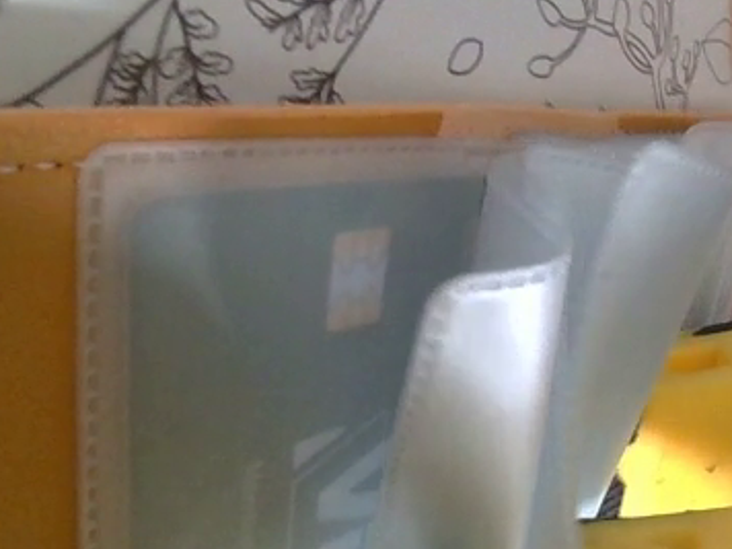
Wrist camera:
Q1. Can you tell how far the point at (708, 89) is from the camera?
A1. 14.7 cm

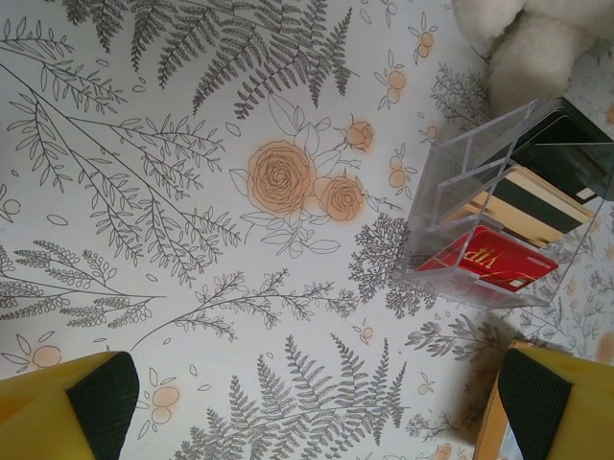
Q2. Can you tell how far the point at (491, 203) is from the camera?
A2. 21.8 cm

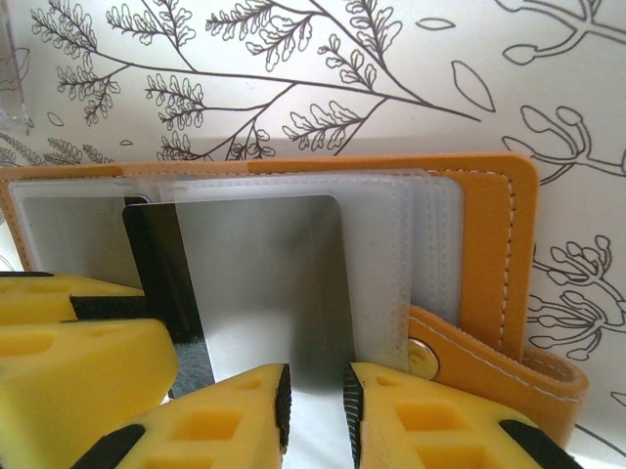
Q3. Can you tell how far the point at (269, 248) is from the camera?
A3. 8.5 cm

